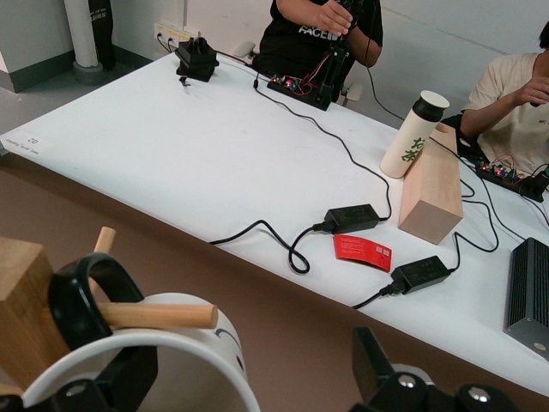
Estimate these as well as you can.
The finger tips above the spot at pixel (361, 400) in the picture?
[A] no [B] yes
[B] yes

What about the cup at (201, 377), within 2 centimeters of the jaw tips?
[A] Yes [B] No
[B] No

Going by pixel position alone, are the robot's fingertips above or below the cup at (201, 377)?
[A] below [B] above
[B] above

